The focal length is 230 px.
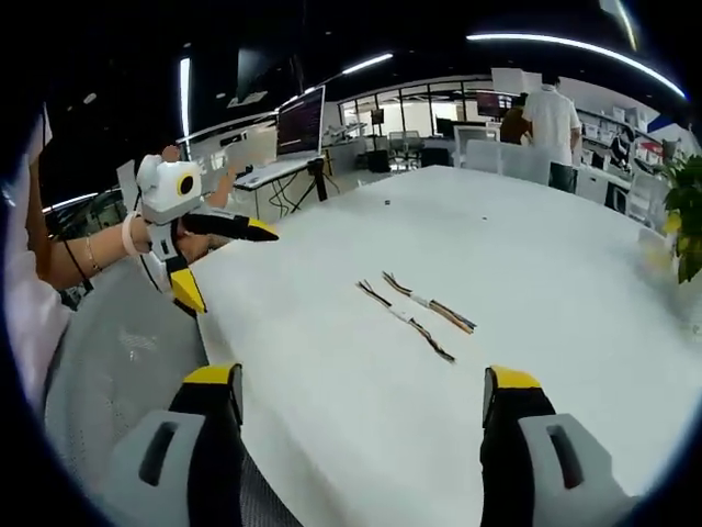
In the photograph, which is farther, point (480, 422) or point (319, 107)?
point (319, 107)

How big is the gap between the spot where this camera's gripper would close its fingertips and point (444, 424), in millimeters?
108

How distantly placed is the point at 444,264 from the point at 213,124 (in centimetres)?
626.6

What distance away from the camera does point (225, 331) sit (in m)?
0.29

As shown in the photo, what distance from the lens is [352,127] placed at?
498.3 centimetres

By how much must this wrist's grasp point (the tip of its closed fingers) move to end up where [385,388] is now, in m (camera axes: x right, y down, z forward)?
(0.015, 0.061, 0.075)

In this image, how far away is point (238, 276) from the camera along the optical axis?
0.42 metres

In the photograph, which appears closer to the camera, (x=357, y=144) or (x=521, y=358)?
(x=521, y=358)

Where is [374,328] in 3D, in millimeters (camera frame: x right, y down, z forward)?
(19, 73, 270)

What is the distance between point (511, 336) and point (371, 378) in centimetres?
16.9

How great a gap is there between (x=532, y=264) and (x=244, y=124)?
20.663ft

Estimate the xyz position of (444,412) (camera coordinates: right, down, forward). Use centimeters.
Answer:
(7.8, 13.0, 16.9)

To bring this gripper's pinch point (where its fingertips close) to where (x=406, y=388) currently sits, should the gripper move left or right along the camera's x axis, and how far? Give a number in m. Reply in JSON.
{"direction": "right", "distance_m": 0.035}

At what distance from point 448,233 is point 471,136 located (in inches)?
83.03

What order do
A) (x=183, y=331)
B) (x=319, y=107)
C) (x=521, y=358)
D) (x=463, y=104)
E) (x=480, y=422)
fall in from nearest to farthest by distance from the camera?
(x=480, y=422), (x=521, y=358), (x=183, y=331), (x=319, y=107), (x=463, y=104)

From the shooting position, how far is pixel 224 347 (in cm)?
26.7

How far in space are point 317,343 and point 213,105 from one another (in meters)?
5.68

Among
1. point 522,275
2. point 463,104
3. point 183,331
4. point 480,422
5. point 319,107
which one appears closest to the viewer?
point 480,422

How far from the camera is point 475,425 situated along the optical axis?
150mm

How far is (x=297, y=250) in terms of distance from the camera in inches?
18.59

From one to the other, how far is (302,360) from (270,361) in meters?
0.04

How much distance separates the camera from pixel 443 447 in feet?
0.46

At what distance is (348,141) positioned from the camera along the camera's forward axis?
4876 mm

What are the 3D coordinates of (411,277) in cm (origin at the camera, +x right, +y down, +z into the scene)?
(8.1, 1.4, 34.4)

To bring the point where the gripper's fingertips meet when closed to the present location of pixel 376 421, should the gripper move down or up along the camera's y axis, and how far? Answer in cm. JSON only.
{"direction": "down", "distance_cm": 8.1}

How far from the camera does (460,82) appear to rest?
3866 millimetres

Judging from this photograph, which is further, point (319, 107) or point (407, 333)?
point (319, 107)
